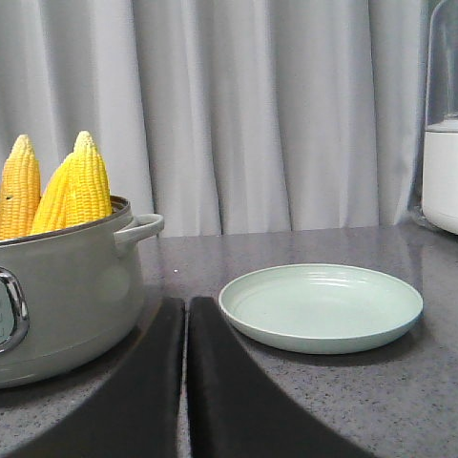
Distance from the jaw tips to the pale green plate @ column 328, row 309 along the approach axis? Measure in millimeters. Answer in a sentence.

For the fingertips to be even with the pale green plate @ column 328, row 309, the arm must advance 326 millimeters.

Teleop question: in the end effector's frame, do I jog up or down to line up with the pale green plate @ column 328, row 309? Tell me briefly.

Move down.

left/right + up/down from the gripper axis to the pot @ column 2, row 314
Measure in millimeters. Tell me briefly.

Move 140 millimeters left and 132 millimeters down.

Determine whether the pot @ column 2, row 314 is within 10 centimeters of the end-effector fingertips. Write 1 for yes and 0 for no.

0

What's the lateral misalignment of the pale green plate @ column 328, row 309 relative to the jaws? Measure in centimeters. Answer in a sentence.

The TCP must translate sideways to align with the pale green plate @ column 328, row 309, by 15.2 centimeters right.

